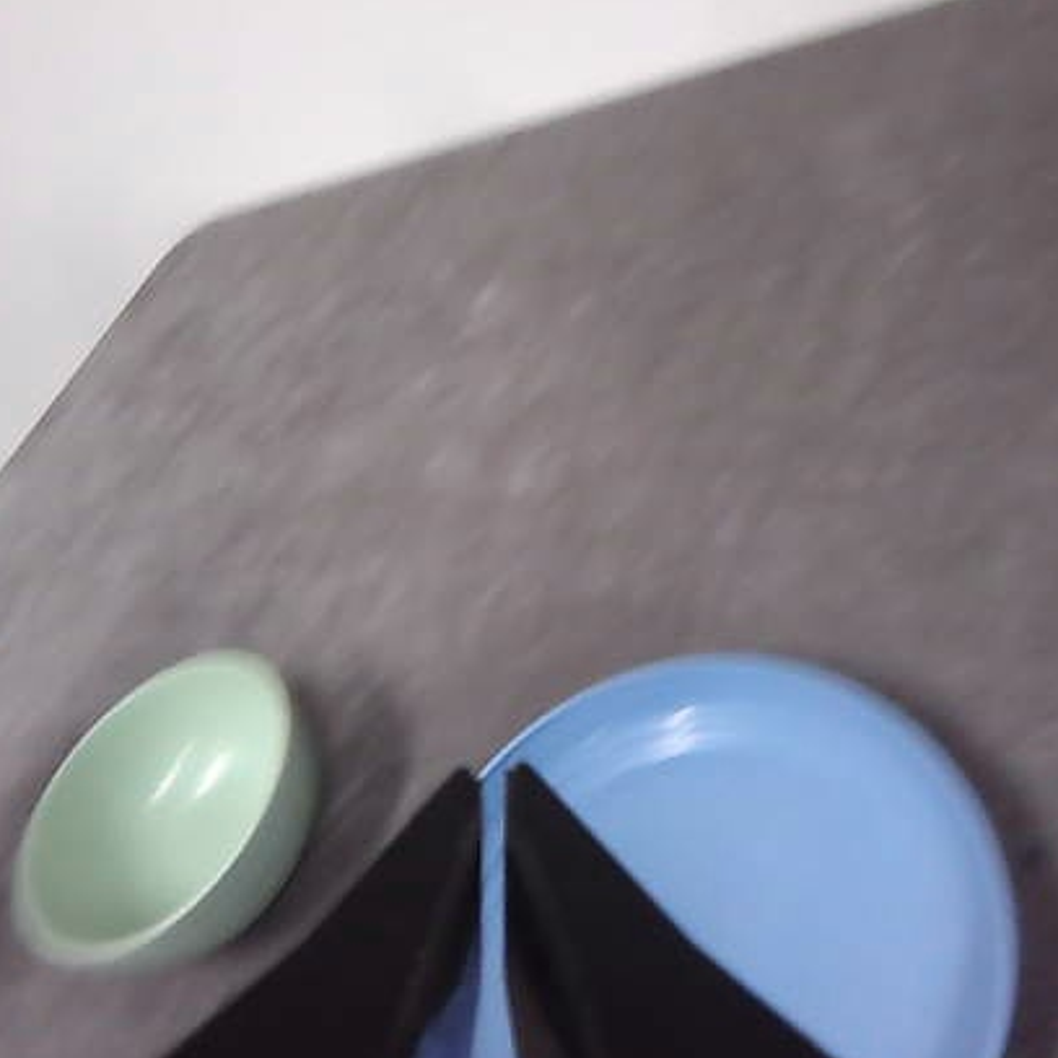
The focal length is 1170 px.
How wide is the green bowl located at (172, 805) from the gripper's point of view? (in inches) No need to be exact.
Roughly 5 in

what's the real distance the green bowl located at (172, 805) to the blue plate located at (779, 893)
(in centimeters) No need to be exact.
Roughly 29 cm

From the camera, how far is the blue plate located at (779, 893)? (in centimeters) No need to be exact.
Roughly 37 cm

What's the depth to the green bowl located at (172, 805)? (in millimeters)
Roughly 539 mm

